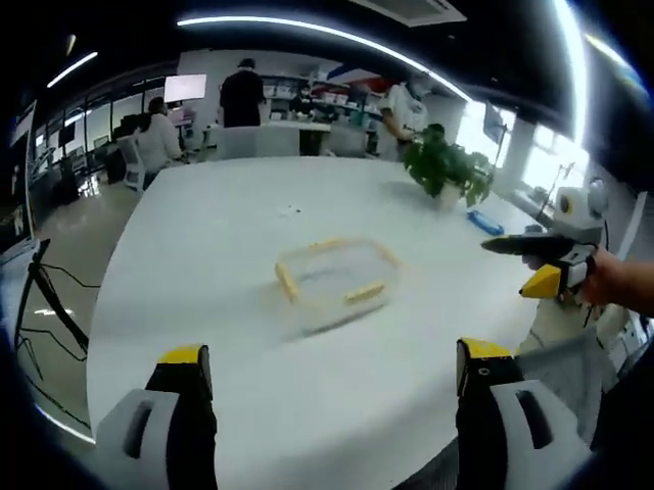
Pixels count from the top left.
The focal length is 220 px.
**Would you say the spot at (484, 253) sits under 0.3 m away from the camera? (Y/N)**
N.

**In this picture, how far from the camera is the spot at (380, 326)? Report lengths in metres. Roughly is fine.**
It's about 0.32 m away.

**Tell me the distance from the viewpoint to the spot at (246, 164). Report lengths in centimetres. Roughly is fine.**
Roughly 88 cm from the viewpoint.

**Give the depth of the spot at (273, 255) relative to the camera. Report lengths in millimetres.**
Close to 415 mm.

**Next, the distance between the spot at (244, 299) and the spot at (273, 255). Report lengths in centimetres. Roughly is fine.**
Close to 12 cm.

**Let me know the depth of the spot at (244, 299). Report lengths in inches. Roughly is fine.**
Estimated at 12 in.

